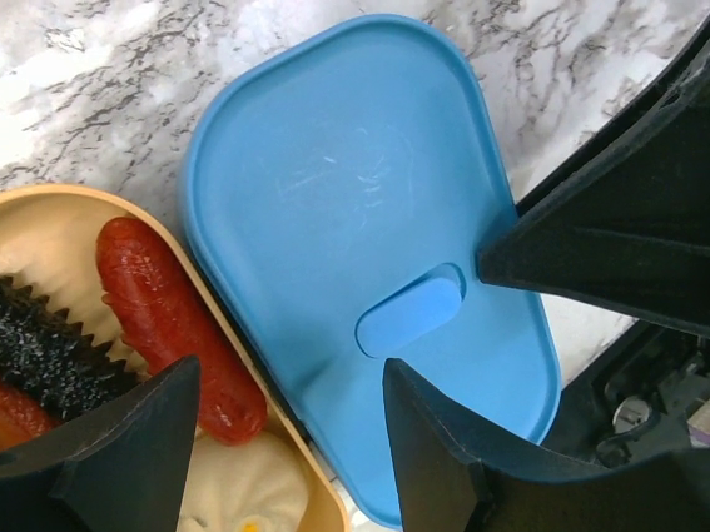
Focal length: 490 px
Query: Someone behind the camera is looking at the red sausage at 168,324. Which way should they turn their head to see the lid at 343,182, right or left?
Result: Right
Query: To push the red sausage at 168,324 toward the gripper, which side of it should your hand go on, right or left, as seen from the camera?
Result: Left
